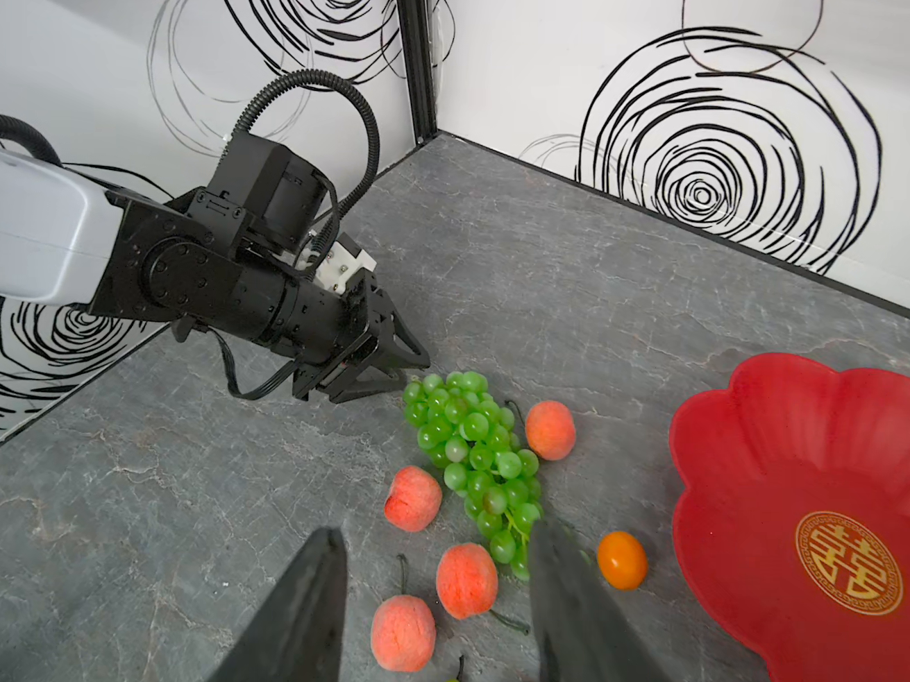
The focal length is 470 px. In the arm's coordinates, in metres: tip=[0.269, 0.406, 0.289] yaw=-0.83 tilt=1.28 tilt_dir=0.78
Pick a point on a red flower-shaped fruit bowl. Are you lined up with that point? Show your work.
Red flower-shaped fruit bowl: at (863, 443)
Going straight down, the gripper lands: below the picture
Offset right in the picture ≈ 0.304 m
Offset up in the picture ≈ 0.140 m
Picture right, in the arm's axes = (cos(yaw), sin(yaw)) = (cos(-0.83), sin(-0.83)) = (0.675, -0.738)
Picture up, in the arm's axes = (-sin(yaw), cos(yaw)) = (0.738, 0.675)
Move = offset right × picture right + offset up × picture up = 0.304 × (0.675, -0.738) + 0.140 × (0.738, 0.675) = (0.309, -0.130) m
New position = tip + move = (0.269, 0.406) + (0.309, -0.130) = (0.578, 0.276) m
Distance to move = √(0.309² + (-0.130)²) = 0.335 m
Lined up (within 0.02 m)? 0.335 ≥ 0.02, so no
